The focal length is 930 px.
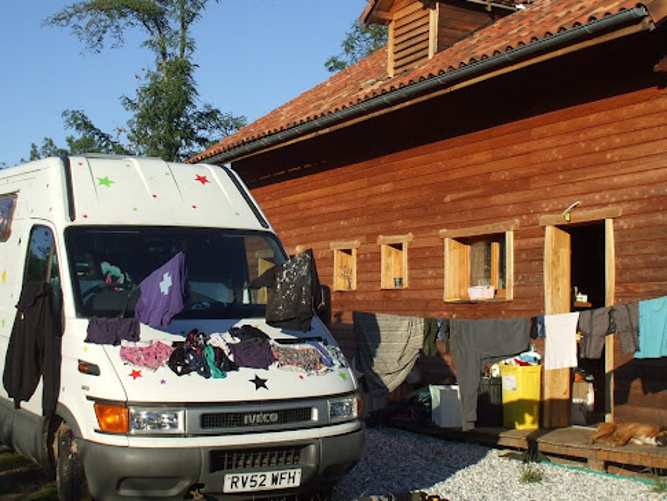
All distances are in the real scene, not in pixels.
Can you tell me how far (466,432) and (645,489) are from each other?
2684mm

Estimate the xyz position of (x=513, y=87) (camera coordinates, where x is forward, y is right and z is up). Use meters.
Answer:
(11.63, 2.27, 2.06)

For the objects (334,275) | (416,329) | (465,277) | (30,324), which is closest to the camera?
(30,324)

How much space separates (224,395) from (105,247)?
1.77 meters

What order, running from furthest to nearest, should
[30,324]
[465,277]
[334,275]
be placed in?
[334,275], [465,277], [30,324]

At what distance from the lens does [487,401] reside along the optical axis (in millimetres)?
10972

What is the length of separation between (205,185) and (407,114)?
6.09 m

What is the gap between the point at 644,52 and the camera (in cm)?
978

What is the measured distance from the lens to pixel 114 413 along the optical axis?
6.16m

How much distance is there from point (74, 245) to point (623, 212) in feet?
19.2

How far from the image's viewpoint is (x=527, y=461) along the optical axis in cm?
957

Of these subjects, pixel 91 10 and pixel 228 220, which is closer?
pixel 228 220

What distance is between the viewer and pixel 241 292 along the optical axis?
25.3 ft

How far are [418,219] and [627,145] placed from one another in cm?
401

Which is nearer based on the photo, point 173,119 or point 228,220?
point 228,220

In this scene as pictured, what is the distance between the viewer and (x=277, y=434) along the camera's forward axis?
6.45 m

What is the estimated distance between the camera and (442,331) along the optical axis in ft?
34.1

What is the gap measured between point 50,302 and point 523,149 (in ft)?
21.4

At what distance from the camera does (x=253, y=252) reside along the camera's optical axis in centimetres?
789

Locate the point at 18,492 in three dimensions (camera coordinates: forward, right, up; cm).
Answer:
(795, -265, -203)

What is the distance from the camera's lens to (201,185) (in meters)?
8.25

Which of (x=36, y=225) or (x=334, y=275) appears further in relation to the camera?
(x=334, y=275)

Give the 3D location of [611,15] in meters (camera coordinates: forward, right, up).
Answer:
(9.05, 2.74, 2.31)
